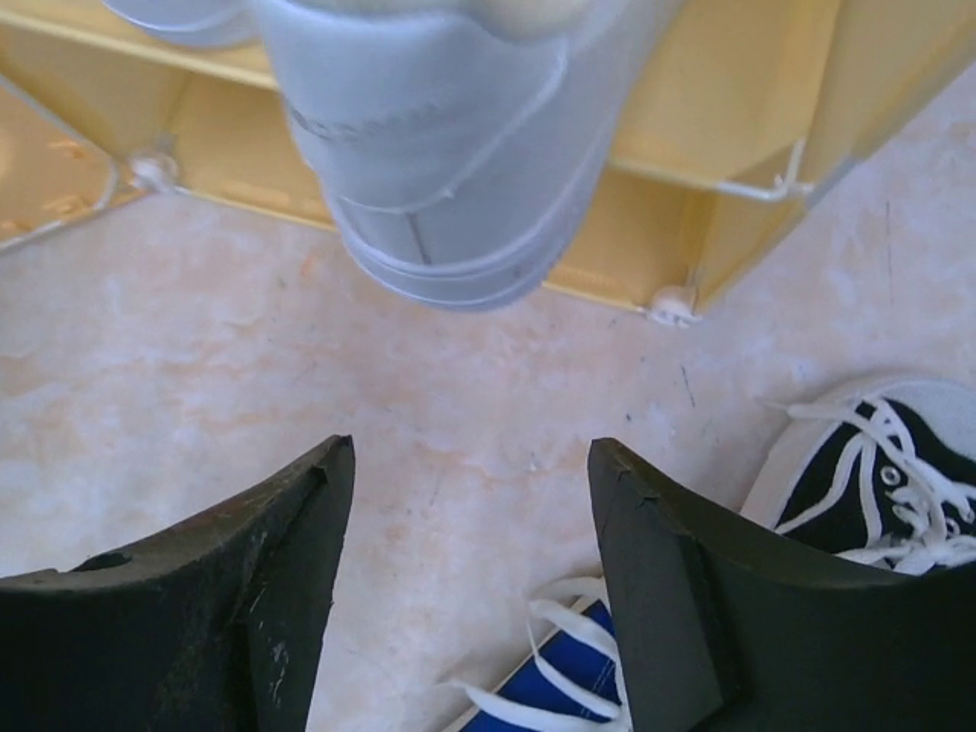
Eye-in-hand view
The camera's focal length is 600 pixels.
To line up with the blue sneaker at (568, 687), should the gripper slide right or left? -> right
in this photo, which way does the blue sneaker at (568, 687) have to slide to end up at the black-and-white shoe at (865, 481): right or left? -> right
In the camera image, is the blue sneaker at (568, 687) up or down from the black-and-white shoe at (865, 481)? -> down
